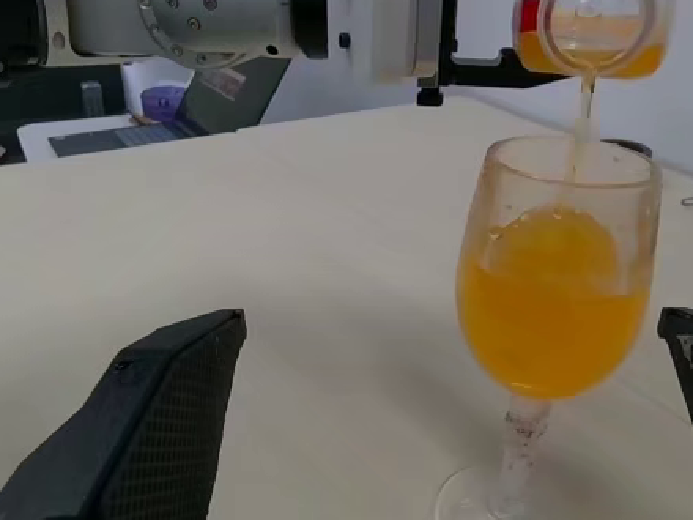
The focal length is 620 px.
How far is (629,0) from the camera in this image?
7.61 inches

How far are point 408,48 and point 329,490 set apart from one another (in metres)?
0.20

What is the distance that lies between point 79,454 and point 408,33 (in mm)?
189

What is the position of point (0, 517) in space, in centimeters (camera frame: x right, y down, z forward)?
(-3.2, 2.4, 5.8)

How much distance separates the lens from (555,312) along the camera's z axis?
0.634 feet

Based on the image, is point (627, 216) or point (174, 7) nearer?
point (627, 216)

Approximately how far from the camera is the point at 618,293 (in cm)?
19.2

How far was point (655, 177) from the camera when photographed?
7.57 inches

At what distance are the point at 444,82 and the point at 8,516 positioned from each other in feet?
0.78

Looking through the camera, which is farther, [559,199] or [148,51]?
[148,51]

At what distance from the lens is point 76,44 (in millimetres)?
267

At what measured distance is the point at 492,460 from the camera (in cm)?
30.3

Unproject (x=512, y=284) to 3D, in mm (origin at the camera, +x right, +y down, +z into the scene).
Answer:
(53, 8, 196)

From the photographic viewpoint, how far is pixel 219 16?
25.8 centimetres

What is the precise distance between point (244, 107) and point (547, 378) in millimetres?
929

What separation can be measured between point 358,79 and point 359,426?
18.4 centimetres

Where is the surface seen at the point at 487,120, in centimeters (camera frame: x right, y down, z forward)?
(18.7, -18.5, 82.0)

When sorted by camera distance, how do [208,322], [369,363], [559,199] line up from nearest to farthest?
[208,322] → [559,199] → [369,363]

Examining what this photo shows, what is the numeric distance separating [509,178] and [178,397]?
0.14 meters

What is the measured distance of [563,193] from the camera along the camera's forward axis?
7.24 inches

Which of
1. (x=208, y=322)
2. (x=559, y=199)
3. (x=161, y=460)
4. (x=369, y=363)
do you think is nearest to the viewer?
(x=161, y=460)

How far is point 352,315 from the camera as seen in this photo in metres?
0.41

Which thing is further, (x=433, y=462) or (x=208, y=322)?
(x=433, y=462)
